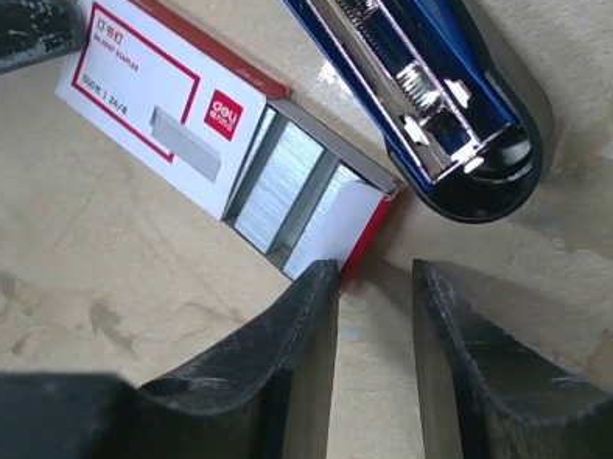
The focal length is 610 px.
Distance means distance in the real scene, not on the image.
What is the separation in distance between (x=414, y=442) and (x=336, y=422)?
0.080ft

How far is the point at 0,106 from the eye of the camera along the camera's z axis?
224 millimetres

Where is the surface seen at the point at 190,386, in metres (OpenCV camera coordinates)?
(-0.014, 0.019, 0.077)

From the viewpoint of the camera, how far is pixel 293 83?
15.6 cm

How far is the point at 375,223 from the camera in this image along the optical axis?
0.145 meters

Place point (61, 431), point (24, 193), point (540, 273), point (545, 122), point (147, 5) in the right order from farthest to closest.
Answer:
point (24, 193) → point (147, 5) → point (540, 273) → point (545, 122) → point (61, 431)

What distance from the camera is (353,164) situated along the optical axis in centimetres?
14.5

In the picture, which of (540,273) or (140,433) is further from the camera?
(540,273)

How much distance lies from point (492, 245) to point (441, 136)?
0.040m

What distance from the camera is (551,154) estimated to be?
0.412ft

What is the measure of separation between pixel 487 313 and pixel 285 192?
0.058 metres

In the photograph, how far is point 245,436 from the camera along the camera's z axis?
0.057 meters

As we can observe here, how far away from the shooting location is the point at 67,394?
3.6 cm

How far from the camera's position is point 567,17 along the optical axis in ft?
0.382

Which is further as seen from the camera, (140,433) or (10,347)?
(10,347)

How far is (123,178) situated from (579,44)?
0.141 meters

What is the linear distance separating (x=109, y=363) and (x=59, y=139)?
0.081 m

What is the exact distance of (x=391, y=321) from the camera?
16.0 centimetres

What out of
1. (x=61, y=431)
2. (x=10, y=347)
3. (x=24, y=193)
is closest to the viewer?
(x=61, y=431)

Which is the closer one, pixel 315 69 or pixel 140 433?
pixel 140 433

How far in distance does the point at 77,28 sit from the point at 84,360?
0.125 metres

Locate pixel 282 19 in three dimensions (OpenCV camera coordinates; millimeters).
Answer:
(-6, -53, 152)

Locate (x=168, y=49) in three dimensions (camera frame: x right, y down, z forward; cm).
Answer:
(-3.5, -4.7, 16.0)
